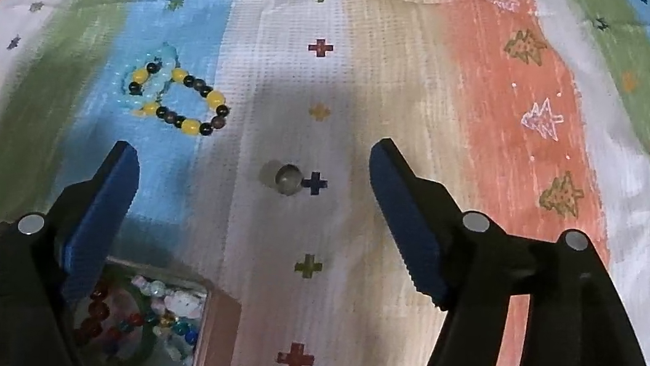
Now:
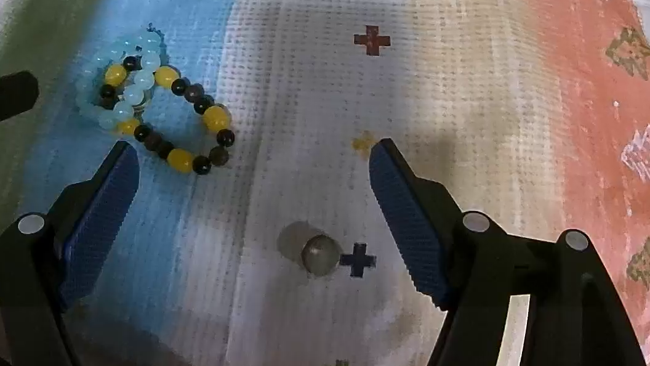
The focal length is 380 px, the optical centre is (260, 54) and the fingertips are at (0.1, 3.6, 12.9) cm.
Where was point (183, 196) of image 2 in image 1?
[192, 151]
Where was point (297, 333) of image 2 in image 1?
[276, 237]
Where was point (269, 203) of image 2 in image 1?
[253, 150]
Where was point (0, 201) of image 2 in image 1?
[44, 165]
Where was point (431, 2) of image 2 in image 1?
[363, 22]
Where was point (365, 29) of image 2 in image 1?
[316, 41]
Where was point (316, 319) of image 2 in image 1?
[289, 225]
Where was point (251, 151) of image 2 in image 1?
[239, 119]
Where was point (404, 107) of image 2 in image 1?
[344, 88]
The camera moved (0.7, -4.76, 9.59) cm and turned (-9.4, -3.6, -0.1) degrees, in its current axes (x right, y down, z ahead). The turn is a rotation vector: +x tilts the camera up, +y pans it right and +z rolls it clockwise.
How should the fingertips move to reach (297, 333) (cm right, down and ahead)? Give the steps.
Same point in image 1: (276, 237)
Lens distortion: too large to triangulate
Depth ≈ 13.6 cm
Right of the camera ≈ 1.7 cm
Down from the camera ≈ 12.5 cm
From the fingertips = (right, down, depth) - fingertips = (1.7, 12.5, 13.6) - (0.1, 3.6, 12.9) = (1.6, 8.9, 0.7) cm
If I closed now, would that point be between the fingertips? no
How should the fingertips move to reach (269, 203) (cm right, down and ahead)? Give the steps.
Same point in image 1: (253, 150)
Lens distortion: small
Corrected for the turn = (253, 150) rotated by (9.4, 3.6, 0.1) degrees = (277, 86)
Disparity in y = 86 - 203 = -117 px
Pixels from centre = 86 - 54 = 32 px
Depth = (focal length * move down - pixels from centre * move ahead) / disparity = (380 * (-4.76) - 32 * 9.59) / (-117) = (-1808.8 - 306.88) / (-117) = -2115.68 / (-117) = 18.1 cm
Right of the camera ≈ 0.4 cm
Down from the camera ≈ 7.5 cm
From the fingertips = (right, down, depth) - fingertips = (0.4, 7.5, 18.1) - (0.1, 3.6, 12.9) = (0.3, 3.9, 5.2) cm
If I closed now, would that point be between the fingertips? no
